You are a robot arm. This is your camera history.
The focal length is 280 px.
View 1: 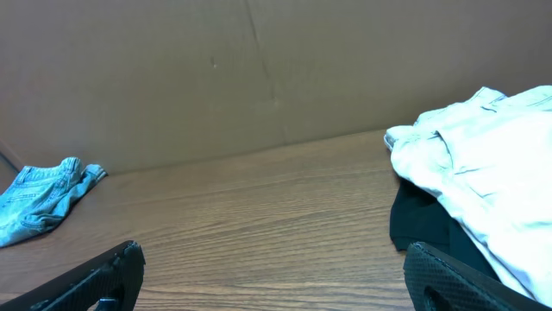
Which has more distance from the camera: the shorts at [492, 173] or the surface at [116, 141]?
The surface at [116, 141]
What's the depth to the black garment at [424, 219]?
31.9 cm
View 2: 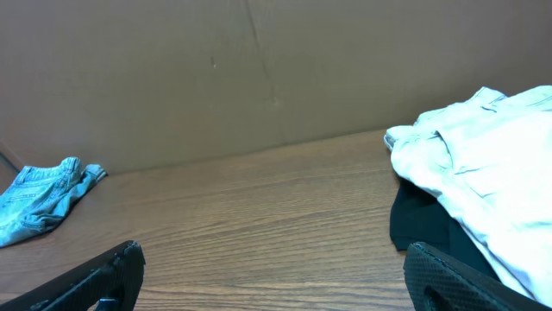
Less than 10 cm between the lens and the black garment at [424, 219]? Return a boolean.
False
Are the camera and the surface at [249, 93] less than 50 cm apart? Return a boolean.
False
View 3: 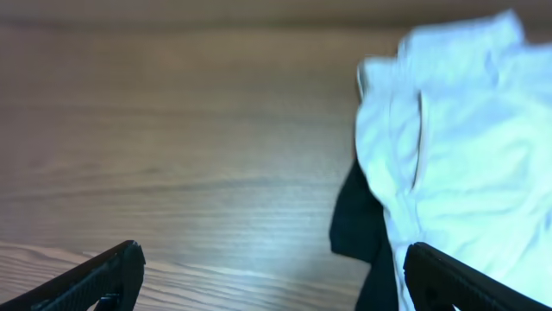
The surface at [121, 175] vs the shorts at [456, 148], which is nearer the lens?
The shorts at [456, 148]
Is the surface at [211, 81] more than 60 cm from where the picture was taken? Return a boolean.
False
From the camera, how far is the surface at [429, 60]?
37.3 cm
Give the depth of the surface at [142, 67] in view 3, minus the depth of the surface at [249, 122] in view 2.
-18.0 cm
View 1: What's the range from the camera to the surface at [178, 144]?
69.9 cm
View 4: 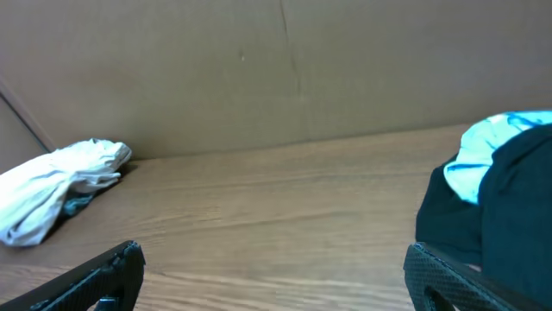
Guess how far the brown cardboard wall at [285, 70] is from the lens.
57.0 cm
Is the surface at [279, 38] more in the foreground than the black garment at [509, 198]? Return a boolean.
False
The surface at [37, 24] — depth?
64.1 cm
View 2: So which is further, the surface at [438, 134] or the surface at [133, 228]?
The surface at [133, 228]
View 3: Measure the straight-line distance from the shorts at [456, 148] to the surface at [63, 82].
58.6 cm
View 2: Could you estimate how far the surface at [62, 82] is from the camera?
65.0 cm
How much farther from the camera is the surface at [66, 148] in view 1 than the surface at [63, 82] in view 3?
30.6 cm
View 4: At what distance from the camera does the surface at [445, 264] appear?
7.5 cm
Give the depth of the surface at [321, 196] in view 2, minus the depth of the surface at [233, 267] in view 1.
8.4 cm
